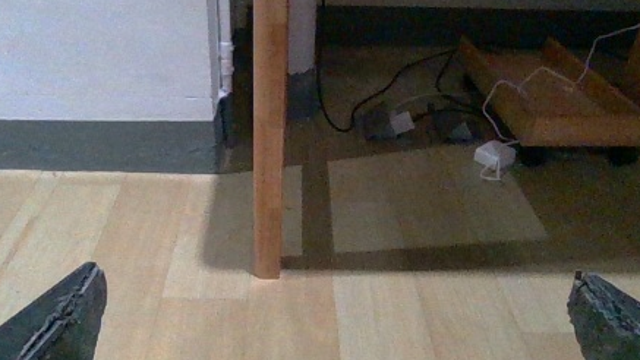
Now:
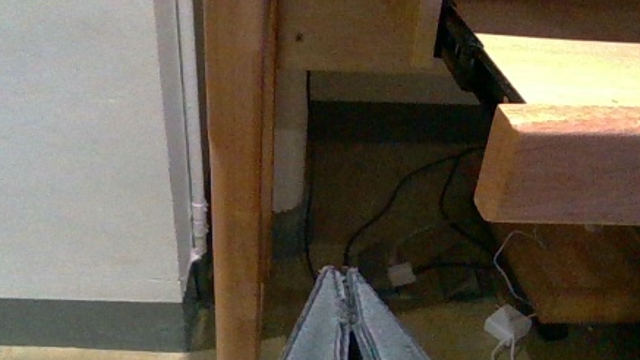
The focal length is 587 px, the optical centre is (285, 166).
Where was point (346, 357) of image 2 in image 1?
on the gripper
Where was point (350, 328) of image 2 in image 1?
on the gripper
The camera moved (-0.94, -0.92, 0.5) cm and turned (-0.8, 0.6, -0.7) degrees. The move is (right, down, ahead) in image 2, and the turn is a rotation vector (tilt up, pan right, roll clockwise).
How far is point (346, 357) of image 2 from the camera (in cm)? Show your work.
Same point in image 1: it moves with the camera, so can't triangulate
Depth ≈ 7.7 cm
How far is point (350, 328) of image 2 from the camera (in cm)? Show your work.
Same point in image 1: it moves with the camera, so can't triangulate
Depth ≈ 8.2 cm
